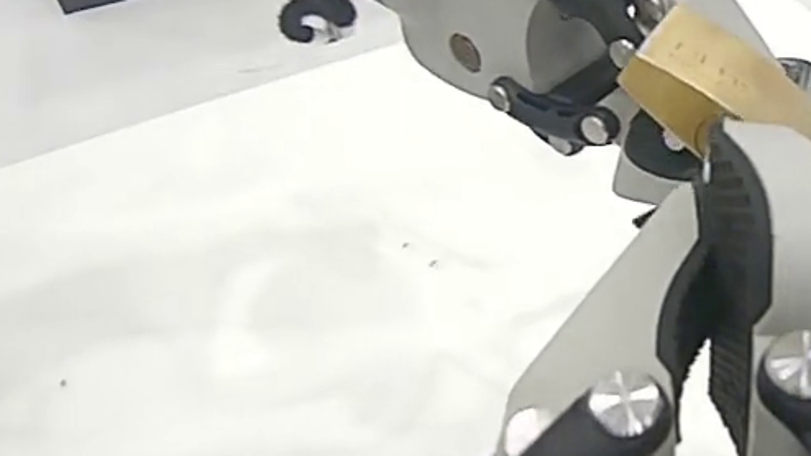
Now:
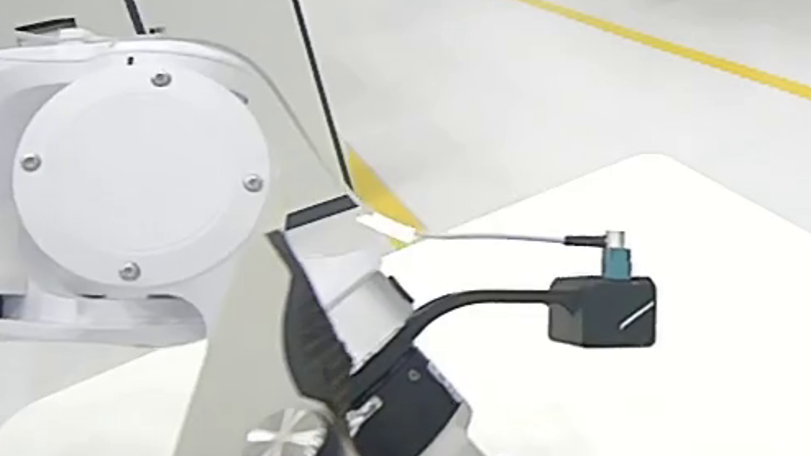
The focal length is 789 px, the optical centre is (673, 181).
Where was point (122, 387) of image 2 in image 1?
[80, 164]
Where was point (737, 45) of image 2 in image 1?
out of view
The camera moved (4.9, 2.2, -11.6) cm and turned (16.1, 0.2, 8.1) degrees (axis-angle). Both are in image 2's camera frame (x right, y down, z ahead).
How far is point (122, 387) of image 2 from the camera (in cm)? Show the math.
Match in image 1: (80, 164)
Lens distortion: too large to triangulate
Estimated depth ≈ 59.6 cm
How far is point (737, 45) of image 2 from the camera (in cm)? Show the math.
Match in image 1: out of view, so can't triangulate
Estimated depth ≈ 346.7 cm
